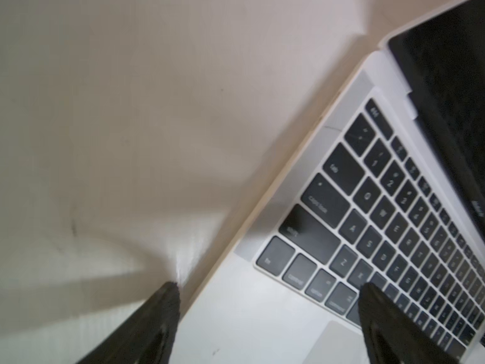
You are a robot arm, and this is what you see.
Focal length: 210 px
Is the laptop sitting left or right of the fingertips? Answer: Right.
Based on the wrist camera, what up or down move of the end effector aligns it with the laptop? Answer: 0.4 in up.
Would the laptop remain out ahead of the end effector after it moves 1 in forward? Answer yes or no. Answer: Yes.
